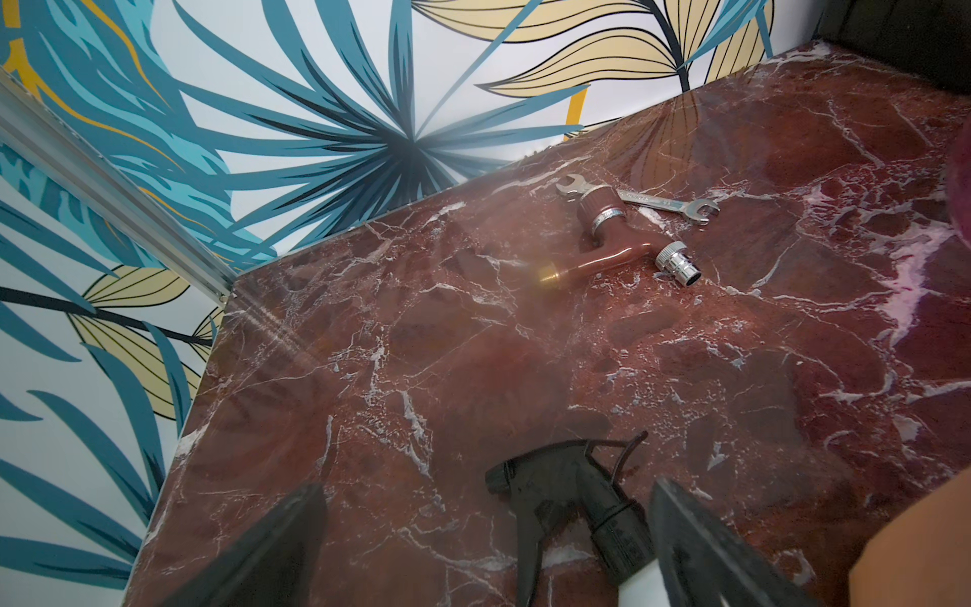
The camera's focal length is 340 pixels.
### To protect a centred gripper from the silver wrench seen at x=657, y=202, on which side should a bumper pad go, right or left?
right

### To move the silver wrench seen at x=657, y=202 farther from the frame's centre, would a right or left pan of the camera help?
left

